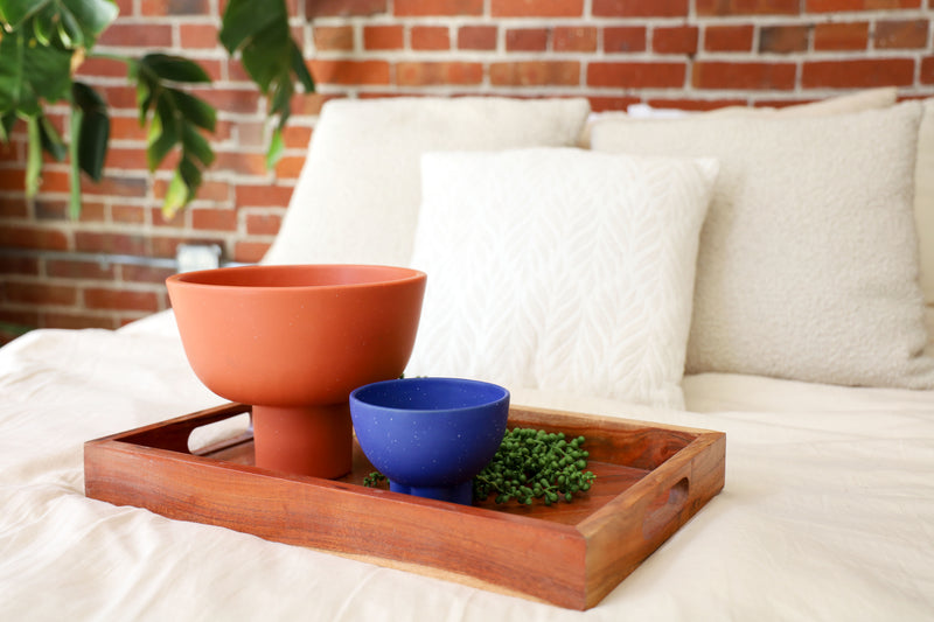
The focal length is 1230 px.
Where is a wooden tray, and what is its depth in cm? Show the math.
Position in the image: (420, 525)
Opposite edges: (84, 483), (696, 511)
Apparent size = √((696 - 84)² + (511 - 483)²) = 613 px
True size ≈ 48.7 cm
Distance from the camera = focal length × true size / apparent size = 1230 × 48.7 / 613 = 97.7 cm
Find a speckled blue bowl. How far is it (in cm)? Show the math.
Position in the image: (430, 432)
Opposite edges: (354, 427), (502, 438)
Apparent size = √((502 - 354)² + (438 - 427)²) = 148 px
True size ≈ 12.0 cm
Distance from the camera = focal length × true size / apparent size = 1230 × 12.0 / 148 = 99.7 cm
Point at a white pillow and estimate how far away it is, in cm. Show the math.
Position in the image: (387, 167)
Opposite edges: (263, 260), (585, 99)
Apparent size = √((585 - 263)² + (260 - 99)²) = 360 px
True size ≈ 56.4 cm
Distance from the camera = focal length × true size / apparent size = 1230 × 56.4 / 360 = 192.7 cm
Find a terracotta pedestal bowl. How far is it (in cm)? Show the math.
Position in the image: (297, 349)
Opposite edges: (182, 342), (409, 354)
Apparent size = √((409 - 182)² + (354 - 342)²) = 227 px
True size ≈ 19.7 cm
Distance from the camera = focal length × true size / apparent size = 1230 × 19.7 / 227 = 106.7 cm
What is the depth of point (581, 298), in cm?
150.7
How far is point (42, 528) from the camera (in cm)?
100.7
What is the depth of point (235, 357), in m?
1.06
